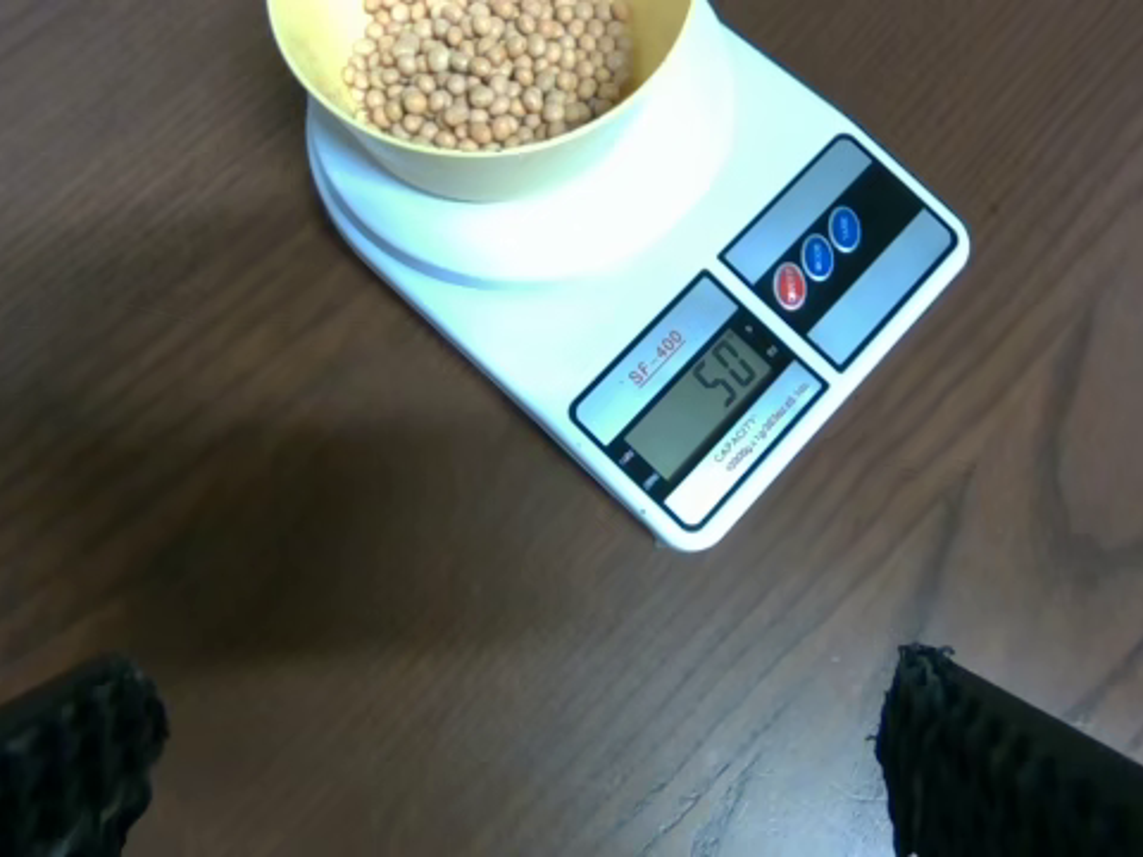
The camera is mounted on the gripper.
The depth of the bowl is 205 mm.
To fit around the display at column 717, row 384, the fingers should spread 19 mm.
